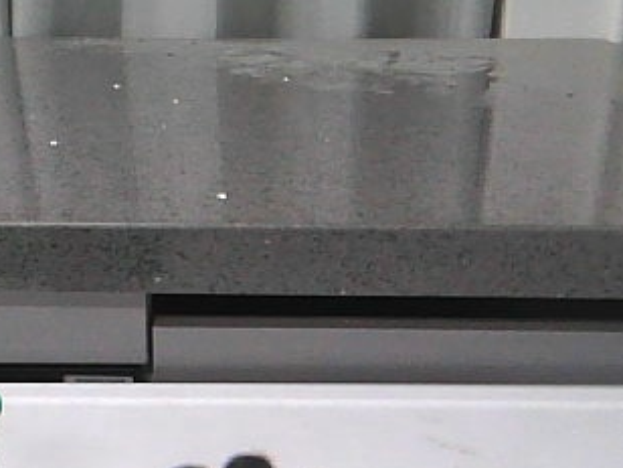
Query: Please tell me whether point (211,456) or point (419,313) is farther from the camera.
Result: point (419,313)
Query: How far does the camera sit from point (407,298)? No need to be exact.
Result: 0.56 m
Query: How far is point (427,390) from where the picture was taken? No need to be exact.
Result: 0.56 m
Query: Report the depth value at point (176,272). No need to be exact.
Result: 0.52 m
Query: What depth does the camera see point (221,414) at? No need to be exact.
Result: 0.53 m
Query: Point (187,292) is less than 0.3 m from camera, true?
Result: no
